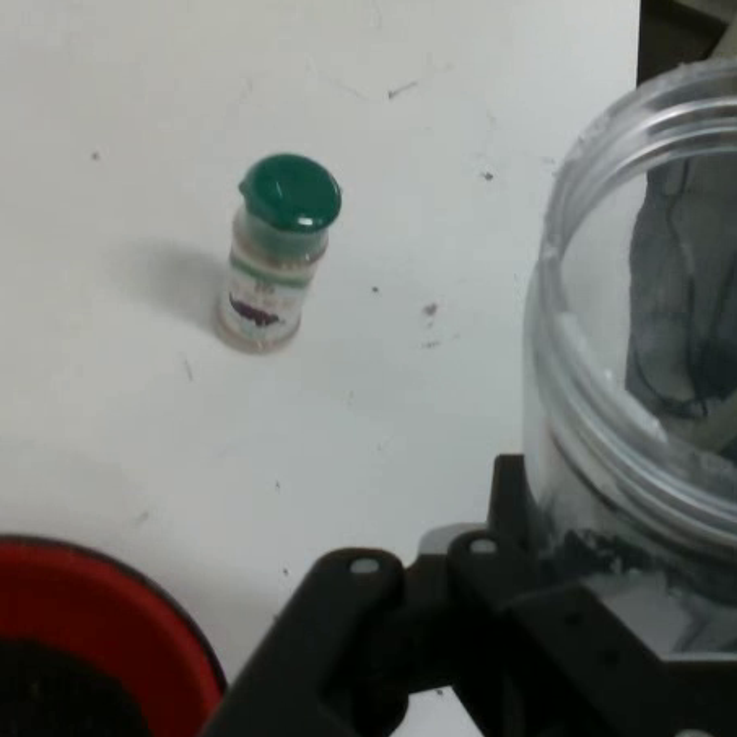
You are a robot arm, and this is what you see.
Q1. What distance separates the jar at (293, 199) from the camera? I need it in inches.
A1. 14.9 in.

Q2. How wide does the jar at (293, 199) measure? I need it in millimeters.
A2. 34 mm.

